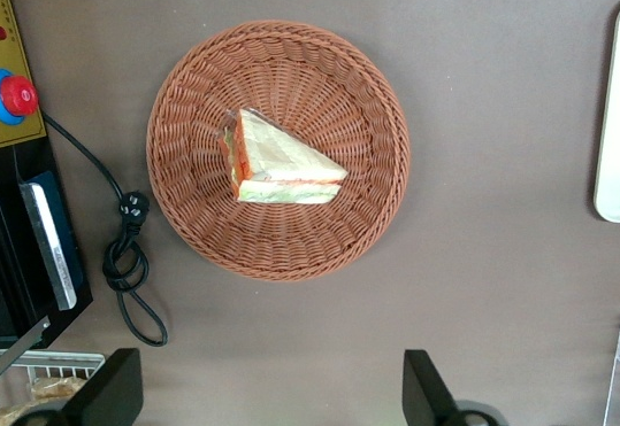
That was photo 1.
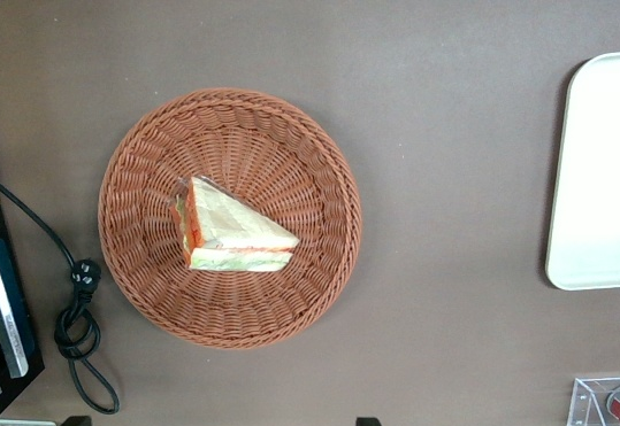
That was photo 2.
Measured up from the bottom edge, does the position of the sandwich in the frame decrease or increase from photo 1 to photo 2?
decrease
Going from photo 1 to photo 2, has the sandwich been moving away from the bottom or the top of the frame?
the top
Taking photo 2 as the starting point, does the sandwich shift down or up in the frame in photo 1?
up
